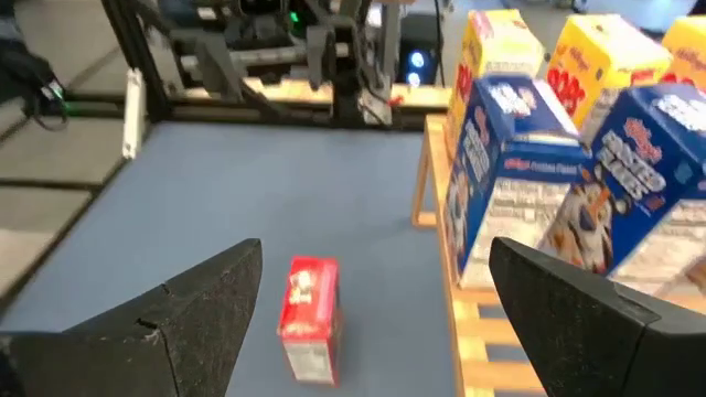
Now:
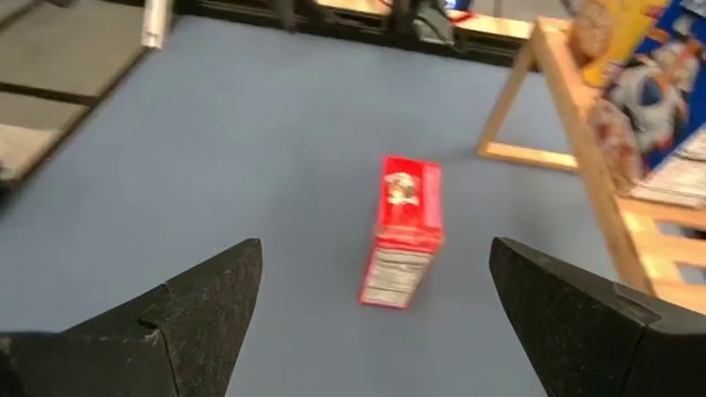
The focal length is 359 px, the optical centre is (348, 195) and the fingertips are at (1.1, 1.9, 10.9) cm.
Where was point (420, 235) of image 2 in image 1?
[313, 328]
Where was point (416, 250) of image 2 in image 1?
[314, 341]
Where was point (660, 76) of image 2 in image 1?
[459, 196]
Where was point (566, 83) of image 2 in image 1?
[436, 180]
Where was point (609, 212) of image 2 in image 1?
[448, 301]
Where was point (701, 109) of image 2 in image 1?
[471, 225]
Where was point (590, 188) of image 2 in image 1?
[442, 277]
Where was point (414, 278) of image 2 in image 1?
[326, 360]
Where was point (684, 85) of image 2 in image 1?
[465, 208]
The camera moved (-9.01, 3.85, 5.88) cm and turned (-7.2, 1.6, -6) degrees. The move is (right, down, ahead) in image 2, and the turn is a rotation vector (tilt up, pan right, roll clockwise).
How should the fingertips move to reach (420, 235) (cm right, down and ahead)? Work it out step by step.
In image 1: (313, 328)
Lens distortion: small
Corrected for the turn = (313, 328) rotated by (7.2, -1.6, 6) degrees = (293, 274)
Shift in x = 293 - 420 = -127 px
Pixels from centre = 293 - 348 = -55 px
Depth = (focal length * move right - pixels from centre * move ahead) / shift = (359 * (-9.01) - (-55) * 5.88) / (-127) = (-3234.59 - (-323.4)) / (-127) = -2911.19 / (-127) = 22.9 cm
Right of the camera = (x - centre x) * depth / focal length = (420 - 348) * 22.9 / 359 = 4.6 cm
Down from the camera = (y - centre y) * depth / focal length = (235 - 195) * 22.9 / 359 = 2.6 cm
From the fingertips = (right, down, depth) - fingertips = (4.6, 2.6, 22.9) - (1.1, 1.9, 10.9) = (3.5, 0.7, 12.0) cm
Is that point where the fingertips would close? no
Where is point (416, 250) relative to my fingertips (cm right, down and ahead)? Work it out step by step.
In image 1: (314, 341)
Lens distortion: small
Corrected for the turn = (314, 341) rotated by (7.2, -1.6, 6) degrees = (293, 287)
Shift in x = 293 - 416 = -123 px
Pixels from centre = 293 - 348 = -55 px
Depth = (focal length * move right - pixels from centre * move ahead) / shift = (359 * (-9.01) - (-55) * 5.88) / (-123) = (-3234.59 - (-323.4)) / (-123) = -2911.19 / (-123) = 23.7 cm
Right of the camera = (x - centre x) * depth / focal length = (416 - 348) * 23.7 / 359 = 4.5 cm
Down from the camera = (y - centre y) * depth / focal length = (250 - 195) * 23.7 / 359 = 3.6 cm
From the fingertips = (right, down, depth) - fingertips = (4.5, 3.6, 23.7) - (1.1, 1.9, 10.9) = (3.4, 1.7, 12.8) cm
Is that point where the fingertips would close? no
